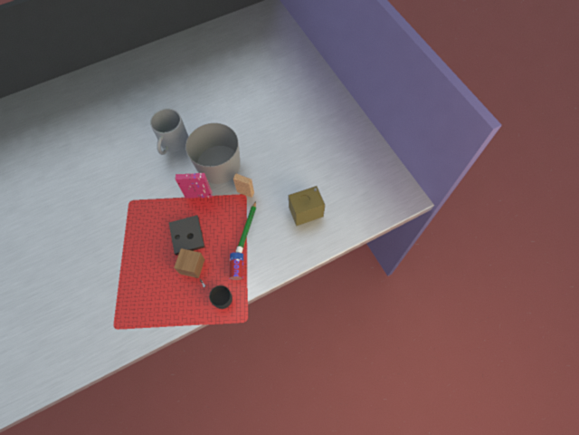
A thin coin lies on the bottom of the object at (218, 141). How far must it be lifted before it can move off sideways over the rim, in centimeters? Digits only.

9

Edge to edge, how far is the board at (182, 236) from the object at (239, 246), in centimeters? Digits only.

8

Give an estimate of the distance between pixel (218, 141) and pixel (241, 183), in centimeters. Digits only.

18

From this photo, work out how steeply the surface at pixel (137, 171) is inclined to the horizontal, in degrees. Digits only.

0

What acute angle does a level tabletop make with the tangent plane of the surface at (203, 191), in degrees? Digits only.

90

